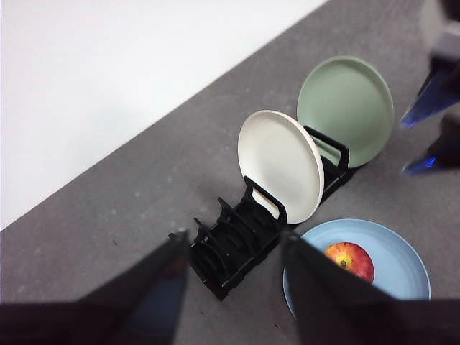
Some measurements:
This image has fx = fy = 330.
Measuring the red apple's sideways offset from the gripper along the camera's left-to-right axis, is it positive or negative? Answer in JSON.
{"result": "positive"}

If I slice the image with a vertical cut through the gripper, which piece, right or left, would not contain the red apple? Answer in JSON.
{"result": "left"}

